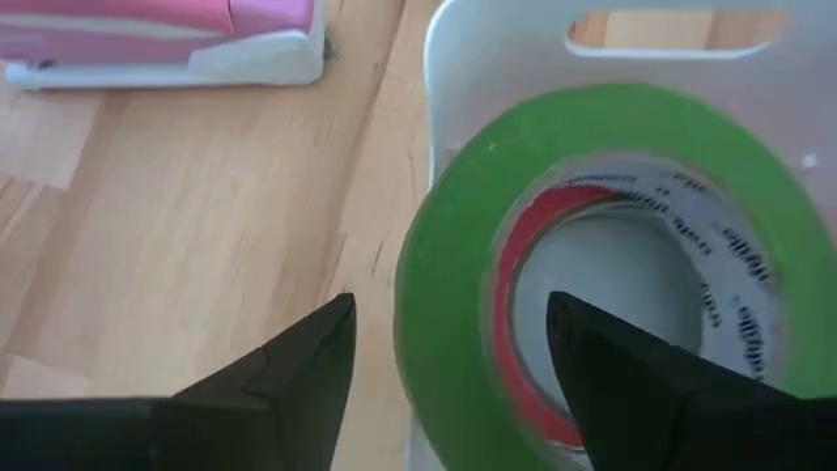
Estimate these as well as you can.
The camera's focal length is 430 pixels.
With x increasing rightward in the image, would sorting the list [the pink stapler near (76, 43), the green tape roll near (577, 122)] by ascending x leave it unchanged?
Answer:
yes
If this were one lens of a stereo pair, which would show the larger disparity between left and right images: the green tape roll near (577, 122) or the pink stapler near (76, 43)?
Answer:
the green tape roll
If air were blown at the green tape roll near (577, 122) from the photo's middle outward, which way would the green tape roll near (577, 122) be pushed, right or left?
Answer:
right
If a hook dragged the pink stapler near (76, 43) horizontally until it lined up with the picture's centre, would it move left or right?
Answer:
right
